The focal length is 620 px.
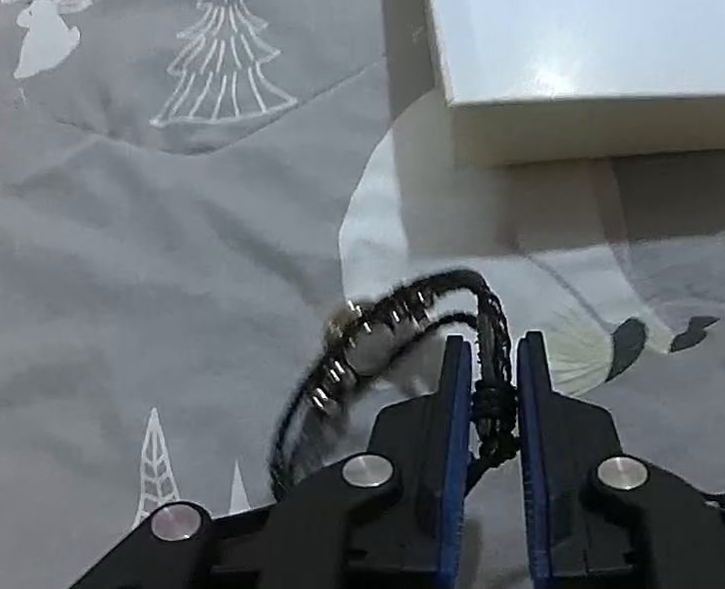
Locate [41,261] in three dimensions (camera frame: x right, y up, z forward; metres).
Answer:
(-0.110, 0.007, 0.189)

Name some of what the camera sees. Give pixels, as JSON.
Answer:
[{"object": "black braided bracelet", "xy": [383, 339]}]

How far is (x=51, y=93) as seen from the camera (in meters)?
0.216

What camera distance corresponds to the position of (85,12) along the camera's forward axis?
9.09 inches

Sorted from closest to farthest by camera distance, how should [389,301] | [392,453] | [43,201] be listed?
[392,453]
[389,301]
[43,201]

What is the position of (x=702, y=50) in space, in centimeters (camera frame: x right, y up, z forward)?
(12.9, 9.3, 19.8)

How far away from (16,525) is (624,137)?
225 millimetres

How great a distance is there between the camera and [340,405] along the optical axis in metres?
0.164

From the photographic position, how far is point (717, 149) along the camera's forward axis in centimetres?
18.2

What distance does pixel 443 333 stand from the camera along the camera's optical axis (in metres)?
0.169

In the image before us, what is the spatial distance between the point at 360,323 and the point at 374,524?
0.097 meters

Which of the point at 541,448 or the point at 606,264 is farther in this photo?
the point at 606,264

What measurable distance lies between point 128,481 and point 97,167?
106 millimetres

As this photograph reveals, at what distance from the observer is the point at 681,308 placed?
166mm

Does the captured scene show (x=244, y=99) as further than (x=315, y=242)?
Yes

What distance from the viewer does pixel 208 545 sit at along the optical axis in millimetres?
70

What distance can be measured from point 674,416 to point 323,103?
0.490 ft

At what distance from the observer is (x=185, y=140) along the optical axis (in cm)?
20.1
